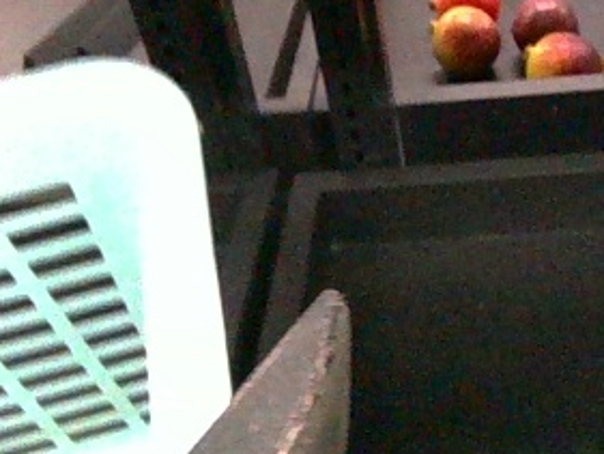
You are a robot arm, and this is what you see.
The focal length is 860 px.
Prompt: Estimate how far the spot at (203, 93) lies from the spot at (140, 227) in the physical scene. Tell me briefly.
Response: Estimated: 54.0 cm.

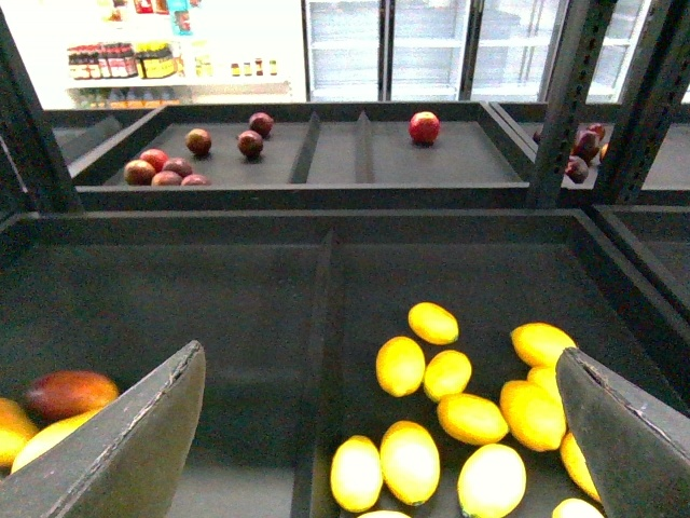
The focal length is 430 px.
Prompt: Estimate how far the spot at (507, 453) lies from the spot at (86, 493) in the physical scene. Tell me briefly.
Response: Estimated: 50.7 cm.

